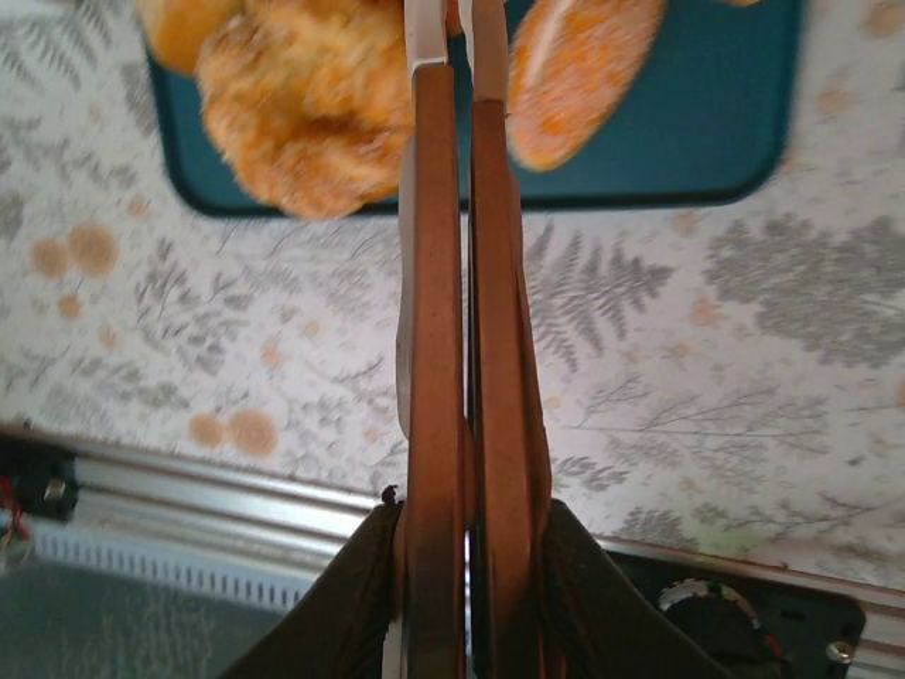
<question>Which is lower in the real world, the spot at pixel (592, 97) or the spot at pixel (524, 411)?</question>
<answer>It's the spot at pixel (592, 97).</answer>
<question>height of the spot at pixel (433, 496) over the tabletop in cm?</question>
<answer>It's 28.5 centimeters up.</answer>
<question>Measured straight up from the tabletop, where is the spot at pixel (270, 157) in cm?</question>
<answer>Its height is 8.2 centimeters.</answer>
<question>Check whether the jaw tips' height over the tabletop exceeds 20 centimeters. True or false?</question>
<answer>True</answer>
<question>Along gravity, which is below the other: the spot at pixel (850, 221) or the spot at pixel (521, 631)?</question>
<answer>The spot at pixel (850, 221) is lower.</answer>
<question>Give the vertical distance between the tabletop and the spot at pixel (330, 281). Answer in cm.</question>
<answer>Its height is 0.0 centimeters.</answer>
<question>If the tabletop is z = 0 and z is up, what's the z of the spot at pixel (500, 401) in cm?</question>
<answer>It's 27.5 centimeters up.</answer>
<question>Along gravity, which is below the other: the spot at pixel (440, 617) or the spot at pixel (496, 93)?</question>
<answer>It's the spot at pixel (496, 93).</answer>
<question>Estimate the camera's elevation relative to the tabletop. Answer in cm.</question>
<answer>The camera is at 35.4 centimeters.</answer>
